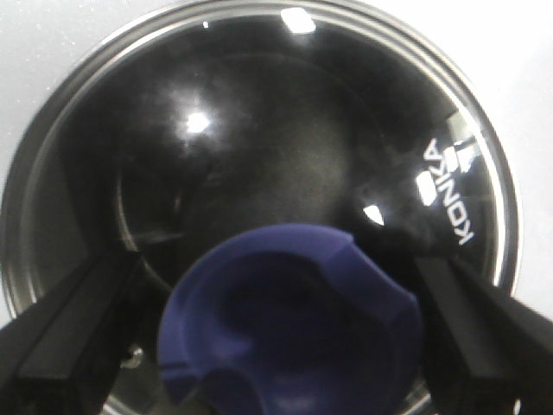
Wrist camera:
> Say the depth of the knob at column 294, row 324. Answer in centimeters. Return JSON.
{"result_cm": 10.2}
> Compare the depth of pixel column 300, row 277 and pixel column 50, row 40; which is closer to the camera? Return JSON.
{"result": "pixel column 300, row 277"}
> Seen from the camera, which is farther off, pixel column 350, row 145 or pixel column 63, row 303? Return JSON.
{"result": "pixel column 350, row 145"}
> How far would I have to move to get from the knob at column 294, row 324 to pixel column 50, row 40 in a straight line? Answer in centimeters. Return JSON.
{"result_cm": 18.5}
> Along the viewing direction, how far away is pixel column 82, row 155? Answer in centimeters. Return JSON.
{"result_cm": 16.6}
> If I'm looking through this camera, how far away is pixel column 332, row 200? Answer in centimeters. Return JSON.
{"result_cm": 22.2}
